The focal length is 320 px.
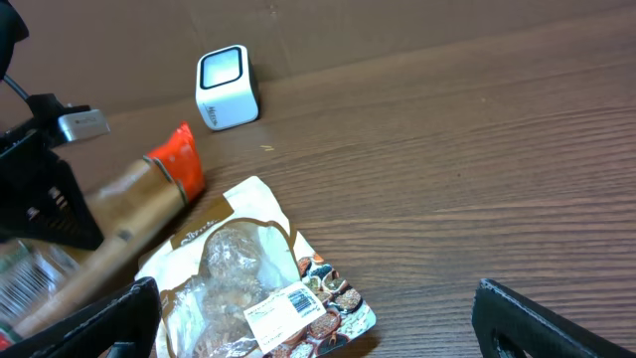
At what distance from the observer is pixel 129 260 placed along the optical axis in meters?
0.327

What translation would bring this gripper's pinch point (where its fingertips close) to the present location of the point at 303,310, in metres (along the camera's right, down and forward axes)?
(-0.008, 0.056, 0.124)

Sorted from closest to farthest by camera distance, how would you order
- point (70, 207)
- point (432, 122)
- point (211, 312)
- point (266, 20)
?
1. point (211, 312)
2. point (70, 207)
3. point (432, 122)
4. point (266, 20)

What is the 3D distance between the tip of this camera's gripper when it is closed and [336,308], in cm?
13.4

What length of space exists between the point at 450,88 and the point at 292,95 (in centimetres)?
24.9

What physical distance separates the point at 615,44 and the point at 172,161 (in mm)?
563

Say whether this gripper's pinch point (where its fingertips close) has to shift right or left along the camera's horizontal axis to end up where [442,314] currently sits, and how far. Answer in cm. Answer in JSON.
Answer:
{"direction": "right", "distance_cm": 9.0}

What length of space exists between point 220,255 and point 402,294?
15.6 cm

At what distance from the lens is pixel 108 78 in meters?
0.687

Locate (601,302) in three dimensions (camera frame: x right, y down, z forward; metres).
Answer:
(0.185, 0.081, 0.207)

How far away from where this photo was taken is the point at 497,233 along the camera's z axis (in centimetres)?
26.1

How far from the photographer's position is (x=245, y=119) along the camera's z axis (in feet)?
1.683

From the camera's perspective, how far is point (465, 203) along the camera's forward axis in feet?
0.954

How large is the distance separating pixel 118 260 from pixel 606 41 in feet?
2.073

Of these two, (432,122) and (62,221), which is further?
(432,122)

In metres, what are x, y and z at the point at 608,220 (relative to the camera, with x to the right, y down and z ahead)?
(0.225, 0.033, 0.245)

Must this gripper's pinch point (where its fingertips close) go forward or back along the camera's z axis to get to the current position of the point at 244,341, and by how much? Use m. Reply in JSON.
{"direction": "forward", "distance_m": 0.118}

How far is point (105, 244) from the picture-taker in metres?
0.296

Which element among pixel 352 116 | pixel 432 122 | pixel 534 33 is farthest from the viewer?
pixel 534 33

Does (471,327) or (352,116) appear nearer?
(471,327)

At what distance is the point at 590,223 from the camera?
24.7 cm

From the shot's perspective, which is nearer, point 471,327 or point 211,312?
point 471,327

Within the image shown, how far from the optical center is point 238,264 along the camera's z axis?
27.3cm

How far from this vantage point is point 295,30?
0.563 m

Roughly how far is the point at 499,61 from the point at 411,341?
1.347 feet

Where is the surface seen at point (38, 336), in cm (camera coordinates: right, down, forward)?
(-5.3, 3.1, 6.2)

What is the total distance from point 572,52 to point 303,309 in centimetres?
47.5
